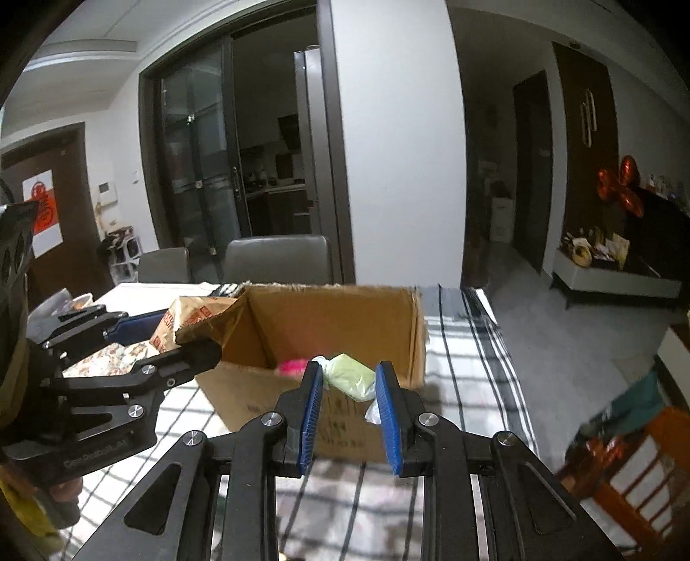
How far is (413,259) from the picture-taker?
54.46 inches

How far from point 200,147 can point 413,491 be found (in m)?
1.983

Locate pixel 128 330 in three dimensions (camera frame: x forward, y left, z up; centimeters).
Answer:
(12.3, 13.8, -2.1)

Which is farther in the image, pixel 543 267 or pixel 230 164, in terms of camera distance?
pixel 543 267

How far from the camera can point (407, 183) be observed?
1189 millimetres

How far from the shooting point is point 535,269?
2285mm

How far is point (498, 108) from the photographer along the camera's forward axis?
2.284 m

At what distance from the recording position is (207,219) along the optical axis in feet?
5.374

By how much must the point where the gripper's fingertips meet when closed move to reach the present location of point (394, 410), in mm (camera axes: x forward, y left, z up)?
(-50, -13, 0)

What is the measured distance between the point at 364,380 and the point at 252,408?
172mm

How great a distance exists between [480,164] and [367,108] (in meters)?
2.534

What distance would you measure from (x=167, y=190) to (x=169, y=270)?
4.178 feet

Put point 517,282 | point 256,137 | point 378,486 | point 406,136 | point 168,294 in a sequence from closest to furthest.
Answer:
point 378,486 → point 168,294 → point 406,136 → point 517,282 → point 256,137

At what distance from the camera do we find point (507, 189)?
8.992 feet

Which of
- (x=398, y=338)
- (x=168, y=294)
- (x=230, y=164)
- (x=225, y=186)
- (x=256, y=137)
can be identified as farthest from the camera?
(x=256, y=137)

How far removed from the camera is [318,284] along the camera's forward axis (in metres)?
0.706

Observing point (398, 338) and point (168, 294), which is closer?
point (398, 338)

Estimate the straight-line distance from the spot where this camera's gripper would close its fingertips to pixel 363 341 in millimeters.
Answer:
220

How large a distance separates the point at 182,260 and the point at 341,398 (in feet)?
2.839

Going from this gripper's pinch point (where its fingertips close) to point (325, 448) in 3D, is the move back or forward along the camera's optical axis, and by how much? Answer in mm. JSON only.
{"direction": "forward", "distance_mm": 126}

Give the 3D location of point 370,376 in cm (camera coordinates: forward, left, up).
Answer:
(12.2, -1.0, -3.7)

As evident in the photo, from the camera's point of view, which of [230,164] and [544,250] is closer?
[230,164]

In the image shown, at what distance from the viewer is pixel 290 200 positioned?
3.298m

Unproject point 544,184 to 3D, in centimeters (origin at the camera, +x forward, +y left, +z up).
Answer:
(190.4, -191.6, 110.9)

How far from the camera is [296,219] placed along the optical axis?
3404mm

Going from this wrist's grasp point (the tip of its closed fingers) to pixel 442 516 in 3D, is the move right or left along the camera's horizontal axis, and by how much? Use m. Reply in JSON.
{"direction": "right", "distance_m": 0.019}

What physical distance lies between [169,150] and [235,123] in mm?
660
